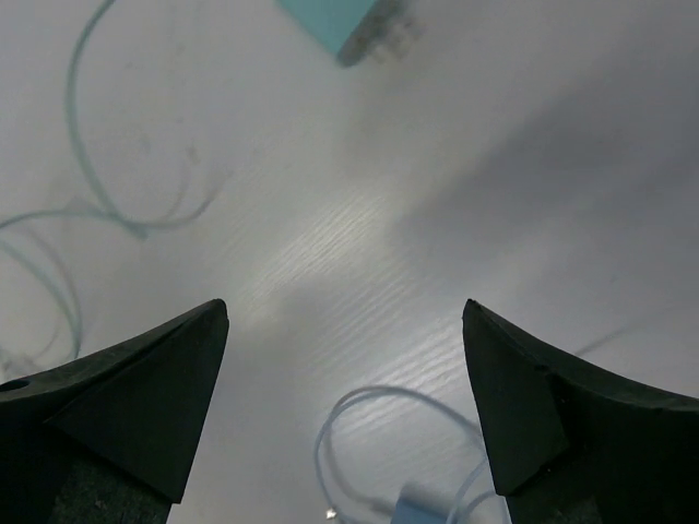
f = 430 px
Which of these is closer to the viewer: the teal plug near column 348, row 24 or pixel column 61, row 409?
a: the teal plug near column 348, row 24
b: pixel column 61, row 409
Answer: b
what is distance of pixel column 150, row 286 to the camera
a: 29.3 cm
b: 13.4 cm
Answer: a
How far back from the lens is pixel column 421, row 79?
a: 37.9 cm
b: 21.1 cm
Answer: b
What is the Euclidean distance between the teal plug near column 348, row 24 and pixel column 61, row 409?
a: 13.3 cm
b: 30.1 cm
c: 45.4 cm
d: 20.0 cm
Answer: d
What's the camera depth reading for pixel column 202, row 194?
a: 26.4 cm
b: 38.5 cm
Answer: a
